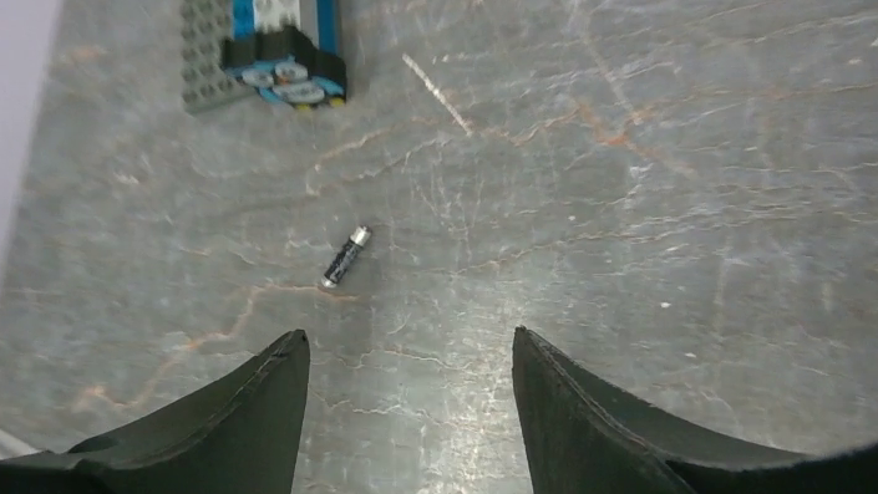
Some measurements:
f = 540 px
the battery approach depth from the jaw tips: 13.5 cm
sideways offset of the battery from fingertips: left by 3.7 cm
